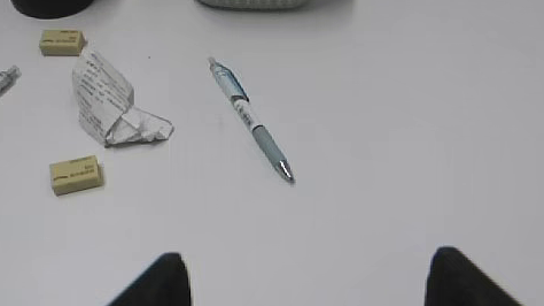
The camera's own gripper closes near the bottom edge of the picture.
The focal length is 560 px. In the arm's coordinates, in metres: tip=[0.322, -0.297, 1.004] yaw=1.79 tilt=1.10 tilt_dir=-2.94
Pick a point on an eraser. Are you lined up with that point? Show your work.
Eraser: pixel (79, 174)
Going straight down, the gripper lands: below the image
Offset right in the image ≈ -0.152 m
Offset up in the image ≈ 0.196 m
Image right, in the arm's axes = (cos(yaw), sin(yaw)) = (cos(1.79), sin(1.79)) = (-0.217, 0.976)
Image up, in the arm's axes = (-sin(yaw), cos(yaw)) = (-0.976, -0.217)
Move = offset right × image right + offset up × image up = -0.152 × (-0.217, 0.976) + 0.196 × (-0.976, -0.217) = (-0.158, -0.191) m
Goal = tip + move = (0.322, -0.297) + (-0.158, -0.191) = (0.164, -0.488) m
Length of the move = √((-0.158)² + (-0.191)²) = 0.248 m
Lined up (within 0.02 m)? 0.248 ≥ 0.02, so no
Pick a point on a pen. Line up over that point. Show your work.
Pen: pixel (225, 76)
Going straight down, the gripper lands: below the image
Offset right in the image ≈ -0.060 m
Offset up in the image ≈ 0.307 m
Image right, in the arm's axes = (cos(yaw), sin(yaw)) = (cos(1.79), sin(1.79)) = (-0.217, 0.976)
Image up, in the arm's axes = (-sin(yaw), cos(yaw)) = (-0.976, -0.217)
Move = offset right × image right + offset up × image up = -0.060 × (-0.217, 0.976) + 0.307 × (-0.976, -0.217) = (-0.287, -0.125) m
Goal = tip + move = (0.322, -0.297) + (-0.287, -0.125) = (0.035, -0.422) m
Length of the move = √((-0.287)² + (-0.125)²) = 0.313 m
Lined up to begin with (within 0.02 m)? 0.313 ≥ 0.02, so no
